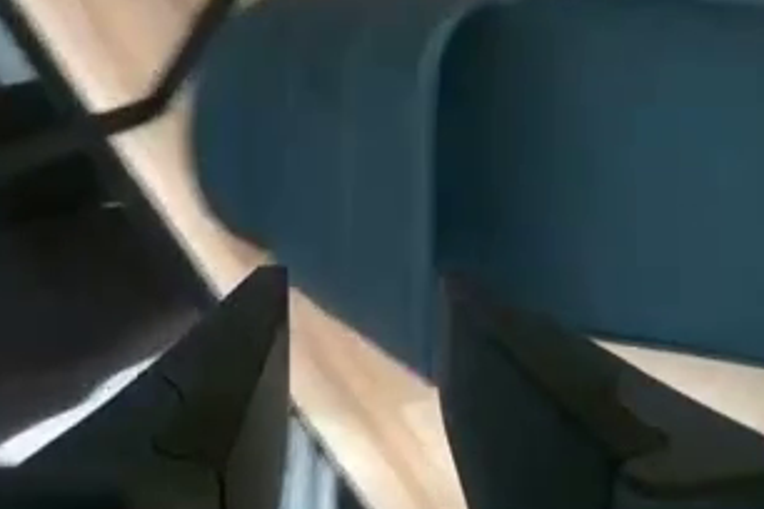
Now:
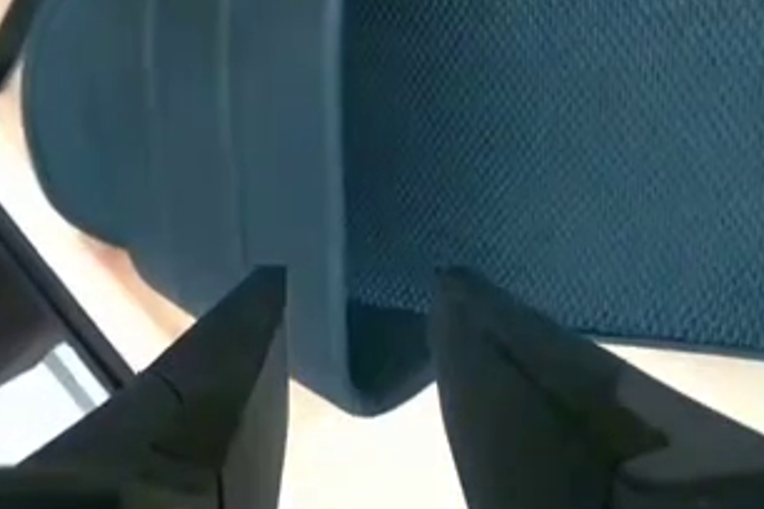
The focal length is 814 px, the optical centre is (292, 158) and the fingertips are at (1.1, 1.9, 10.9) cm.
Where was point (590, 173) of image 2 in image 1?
[638, 212]
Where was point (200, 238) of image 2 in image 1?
[326, 243]
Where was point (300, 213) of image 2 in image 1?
[393, 227]
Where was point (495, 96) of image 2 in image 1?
[561, 152]
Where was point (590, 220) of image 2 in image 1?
[638, 250]
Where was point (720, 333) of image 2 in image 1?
[730, 344]
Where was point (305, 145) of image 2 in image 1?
[405, 177]
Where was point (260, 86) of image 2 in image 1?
[374, 131]
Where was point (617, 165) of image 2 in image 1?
[662, 208]
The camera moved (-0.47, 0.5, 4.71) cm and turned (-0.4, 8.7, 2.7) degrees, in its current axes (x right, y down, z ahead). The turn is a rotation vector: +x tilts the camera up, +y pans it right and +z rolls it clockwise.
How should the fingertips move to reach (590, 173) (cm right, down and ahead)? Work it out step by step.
Match in image 1: (638, 212)
Lens distortion: small
Corrected for the turn = (638, 212) rotated by (0.4, -8.7, -2.7) degrees = (502, 191)
Parallax in x = 502 - 590 = -88 px
Pixels from centre = 502 - 292 = 210 px
Depth = (focal length * move right - pixels from centre * move ahead) / parallax = (814 * (-0.47) - 210 * 4.71) / (-88) = (-382.58 - 989.1) / (-88) = -1371.68 / (-88) = 15.6 cm
Right of the camera = (x - centre x) * depth / focal length = (590 - 292) * 15.6 / 814 = 5.7 cm
Down from the camera = (y - centre y) * depth / focal length = (173 - 158) * 15.6 / 814 = 0.3 cm
From the fingertips = (right, down, depth) - fingertips = (5.7, 0.3, 15.6) - (1.1, 1.9, 10.9) = (4.6, -1.6, 4.7) cm
Would the fingertips close on that exact spot? no
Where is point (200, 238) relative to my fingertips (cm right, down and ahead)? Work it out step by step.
Match in image 1: (326, 243)
Lens distortion: small
Corrected for the turn = (326, 243) rotated by (0.4, -8.7, -2.7) degrees = (206, 239)
Parallax in x = 206 - 200 = 6 px, too small to triangulate
Depth ~ 16.3 cm
Right of the camera = (x - centre x) * depth / focal length = (200 - 292) * 16.3 / 814 = -1.8 cm
Down from the camera = (y - centre y) * depth / focal length = (238 - 158) * 16.3 / 814 = 1.6 cm
From the fingertips = (right, down, depth) - fingertips = (-1.8, 1.6, 16.3) - (1.1, 1.9, 10.9) = (-2.9, -0.3, 5.4) cm
Would the fingertips close on that exact spot? no
